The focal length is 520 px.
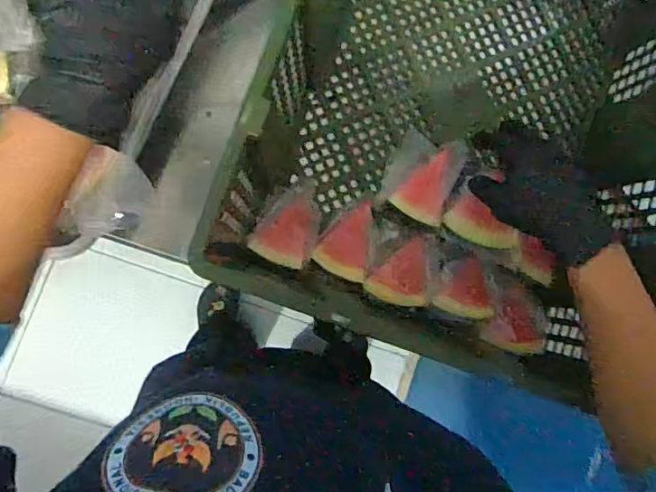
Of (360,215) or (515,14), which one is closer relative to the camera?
(360,215)

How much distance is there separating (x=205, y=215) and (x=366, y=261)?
0.654 feet

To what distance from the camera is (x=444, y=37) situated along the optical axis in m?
0.585

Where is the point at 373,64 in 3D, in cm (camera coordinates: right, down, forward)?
(5.1, -20.3, 57.4)

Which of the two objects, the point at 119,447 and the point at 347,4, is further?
the point at 347,4

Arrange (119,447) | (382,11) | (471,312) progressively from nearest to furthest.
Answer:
(119,447) → (471,312) → (382,11)

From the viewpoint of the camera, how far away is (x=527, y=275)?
1.748ft

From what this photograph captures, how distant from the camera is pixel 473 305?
53.2 centimetres

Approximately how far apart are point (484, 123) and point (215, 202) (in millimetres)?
338

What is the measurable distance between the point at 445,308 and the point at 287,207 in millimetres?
192

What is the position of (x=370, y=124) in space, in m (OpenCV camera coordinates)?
(0.047, -0.133, 0.563)

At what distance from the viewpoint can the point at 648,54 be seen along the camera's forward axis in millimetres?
543

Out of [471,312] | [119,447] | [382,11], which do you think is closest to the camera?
[119,447]

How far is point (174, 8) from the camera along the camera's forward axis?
1.750ft

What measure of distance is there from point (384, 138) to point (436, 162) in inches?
2.48

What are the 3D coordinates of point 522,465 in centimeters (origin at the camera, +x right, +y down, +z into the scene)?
(14.7, 16.5, 38.3)

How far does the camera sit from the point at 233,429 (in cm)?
25.4

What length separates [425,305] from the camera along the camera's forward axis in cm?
52.3

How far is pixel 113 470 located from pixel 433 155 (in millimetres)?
433

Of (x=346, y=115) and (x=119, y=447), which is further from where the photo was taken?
(x=346, y=115)

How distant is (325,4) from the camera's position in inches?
22.36

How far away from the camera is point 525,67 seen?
1.938ft

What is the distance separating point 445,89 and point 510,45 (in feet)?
0.326
